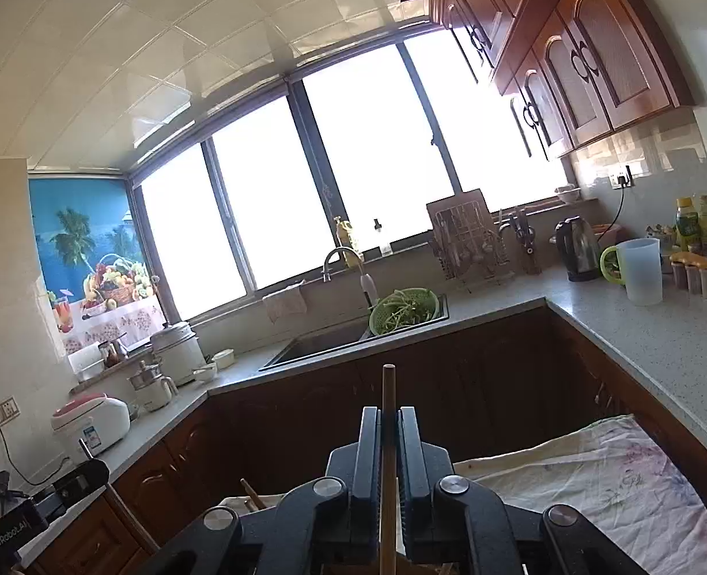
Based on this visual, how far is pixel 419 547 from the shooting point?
0.062 m

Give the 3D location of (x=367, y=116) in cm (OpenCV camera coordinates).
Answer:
(6.4, -97.1, 185.1)

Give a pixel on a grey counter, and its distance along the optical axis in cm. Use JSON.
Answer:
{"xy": [683, 356], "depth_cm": 42.6}

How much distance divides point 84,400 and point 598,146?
2424 millimetres

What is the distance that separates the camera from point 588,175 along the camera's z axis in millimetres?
1461

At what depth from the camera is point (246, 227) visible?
2122mm

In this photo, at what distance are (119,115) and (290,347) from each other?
5.313ft

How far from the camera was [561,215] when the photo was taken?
4.872 feet

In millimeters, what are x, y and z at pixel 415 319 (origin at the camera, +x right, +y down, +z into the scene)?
(248, 127, 1410)

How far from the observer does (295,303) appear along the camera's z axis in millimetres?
1871

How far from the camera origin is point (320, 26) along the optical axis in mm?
1484

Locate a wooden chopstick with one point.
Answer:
[387,535]

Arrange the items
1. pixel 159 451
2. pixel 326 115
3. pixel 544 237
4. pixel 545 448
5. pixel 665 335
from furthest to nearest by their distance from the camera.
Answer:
1. pixel 326 115
2. pixel 544 237
3. pixel 159 451
4. pixel 665 335
5. pixel 545 448

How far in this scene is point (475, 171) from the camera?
1.767m

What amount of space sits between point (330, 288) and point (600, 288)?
126.2 cm

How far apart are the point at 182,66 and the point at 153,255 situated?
1339 millimetres

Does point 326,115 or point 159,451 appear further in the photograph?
point 326,115

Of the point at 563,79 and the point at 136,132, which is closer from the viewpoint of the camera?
the point at 563,79

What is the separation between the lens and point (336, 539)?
6.3cm
